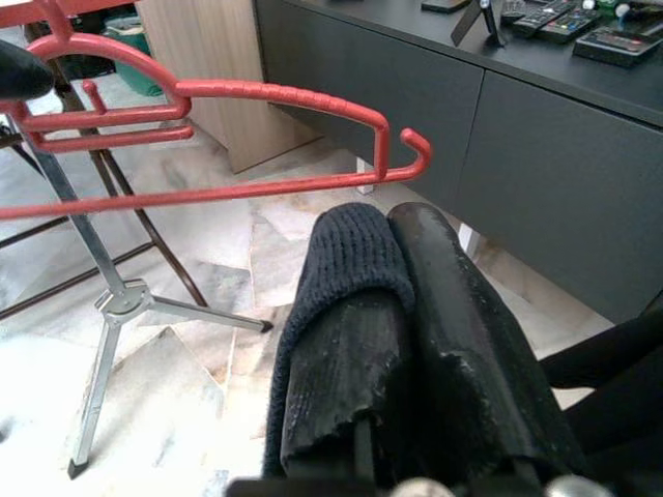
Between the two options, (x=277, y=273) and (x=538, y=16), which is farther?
(x=277, y=273)

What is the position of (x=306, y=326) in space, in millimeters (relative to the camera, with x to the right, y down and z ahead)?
(-4, 12, 61)

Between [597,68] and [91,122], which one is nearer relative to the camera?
[91,122]

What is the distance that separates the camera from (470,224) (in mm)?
833

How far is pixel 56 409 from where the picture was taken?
0.839 metres

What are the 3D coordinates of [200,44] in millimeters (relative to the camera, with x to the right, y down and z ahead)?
(-355, -529, 1120)

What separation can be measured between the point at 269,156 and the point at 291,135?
102 mm

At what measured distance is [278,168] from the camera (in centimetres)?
137.5

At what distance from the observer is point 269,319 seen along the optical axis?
3.151ft

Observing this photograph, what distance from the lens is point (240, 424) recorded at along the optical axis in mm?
799

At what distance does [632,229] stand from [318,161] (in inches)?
37.89

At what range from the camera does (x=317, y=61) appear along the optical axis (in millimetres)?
999

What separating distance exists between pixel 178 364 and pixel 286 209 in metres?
0.524

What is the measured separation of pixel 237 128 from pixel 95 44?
114.5cm

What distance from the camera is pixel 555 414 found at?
7.0 cm

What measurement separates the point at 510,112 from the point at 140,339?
0.874 meters

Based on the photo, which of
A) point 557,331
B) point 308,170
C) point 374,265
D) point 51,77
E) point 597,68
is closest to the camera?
point 374,265

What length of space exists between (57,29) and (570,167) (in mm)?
637

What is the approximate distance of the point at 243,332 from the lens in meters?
0.940

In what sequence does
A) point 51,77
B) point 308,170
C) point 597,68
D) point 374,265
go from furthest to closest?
point 308,170 → point 597,68 → point 51,77 → point 374,265

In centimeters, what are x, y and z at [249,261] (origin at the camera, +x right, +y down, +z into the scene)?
(-21.8, 5.0, 108.9)

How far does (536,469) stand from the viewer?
63mm

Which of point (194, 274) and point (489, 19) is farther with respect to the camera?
point (194, 274)
